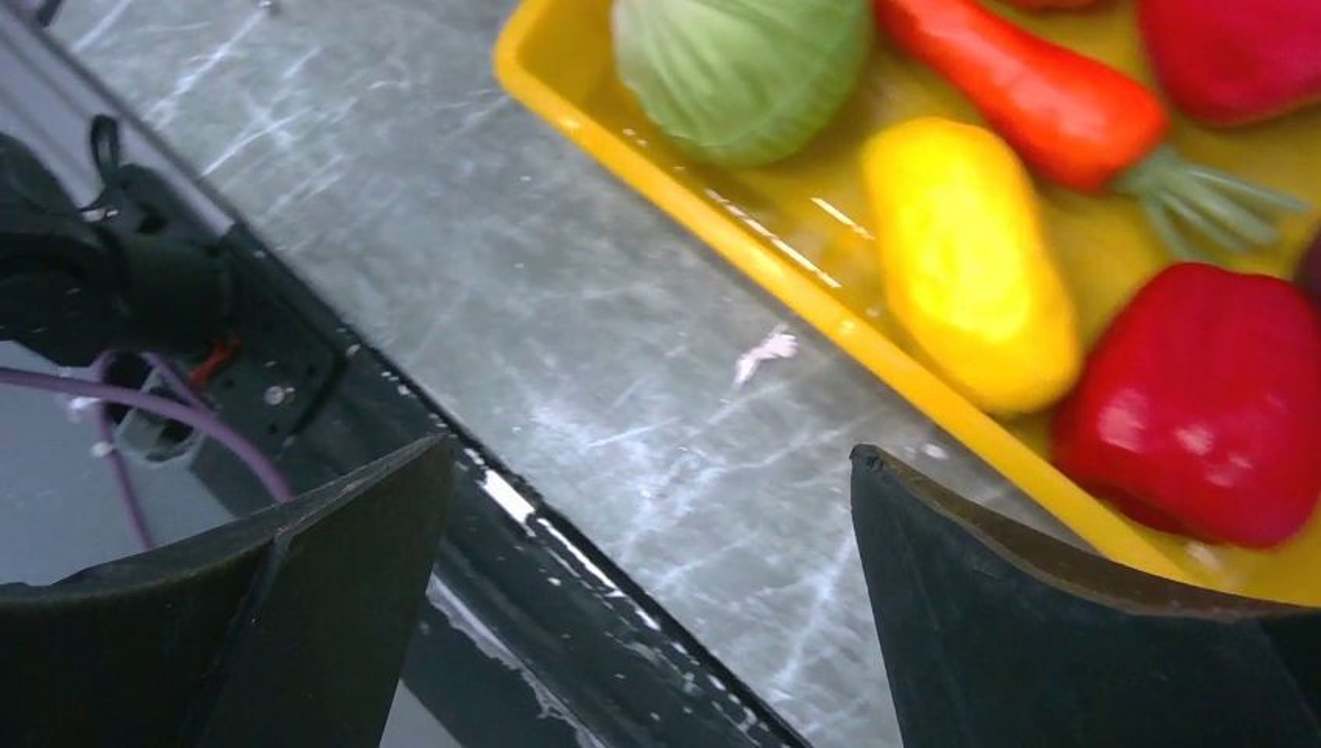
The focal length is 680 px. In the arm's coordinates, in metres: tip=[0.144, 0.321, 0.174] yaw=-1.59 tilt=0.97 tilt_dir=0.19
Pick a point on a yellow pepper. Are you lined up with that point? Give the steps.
Yellow pepper: at (979, 303)
Spot straight below the gripper: (768, 435)
Gap right in the picture ~ 0.082 m
Gap up in the picture ~ 0.047 m
Picture right, in the arm's axes = (cos(yaw), sin(yaw)) = (cos(-1.59), sin(-1.59)) = (-0.019, -1.000)
Picture up, in the arm's axes = (-sin(yaw), cos(yaw)) = (1.000, -0.019)
Move = gap right * picture right + gap up * picture up = 0.082 * (-0.019, -1.000) + 0.047 * (1.000, -0.019) = (0.045, -0.083) m
Goal = tip + move = (0.144, 0.321) + (0.045, -0.083) = (0.189, 0.238) m
Distance to move = sqrt(0.045**2 + (-0.083)**2) = 0.094 m
Lined up (within 0.02 m)? 0.094 >= 0.02, so no
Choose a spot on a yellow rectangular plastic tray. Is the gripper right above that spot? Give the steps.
Yellow rectangular plastic tray: at (782, 218)
Spot straight below the gripper: (768, 435)
Gap right in the picture ~ 0.008 m
Gap up in the picture ~ 0.096 m
Picture right, in the arm's axes = (cos(yaw), sin(yaw)) = (cos(-1.59), sin(-1.59)) = (-0.019, -1.000)
Picture up, in the arm's axes = (-sin(yaw), cos(yaw)) = (1.000, -0.019)
Move = gap right * picture right + gap up * picture up = 0.008 * (-0.019, -1.000) + 0.096 * (1.000, -0.019) = (0.096, -0.010) m
Goal = tip + move = (0.144, 0.321) + (0.096, -0.010) = (0.240, 0.311) m
Distance to move = sqrt(0.096**2 + (-0.010)**2) = 0.097 m
Lined up (within 0.02 m)? 0.097 >= 0.02, so no
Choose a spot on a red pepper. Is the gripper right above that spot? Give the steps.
Red pepper: at (1186, 435)
Spot straight below the gripper: (768, 435)
Gap right in the picture ~ 0.138 m
Gap up in the picture ~ 0.002 m
Picture right, in the arm's axes = (cos(yaw), sin(yaw)) = (cos(-1.59), sin(-1.59)) = (-0.019, -1.000)
Picture up, in the arm's axes = (-sin(yaw), cos(yaw)) = (1.000, -0.019)
Move = gap right * picture right + gap up * picture up = 0.138 * (-0.019, -1.000) + 0.002 * (1.000, -0.019) = (-0.001, -0.138) m
Goal = tip + move = (0.144, 0.321) + (-0.001, -0.138) = (0.143, 0.183) m
Distance to move = sqrt((-0.001)**2 + (-0.138)**2) = 0.138 m
Lined up (within 0.02 m)? 0.138 >= 0.02, so no
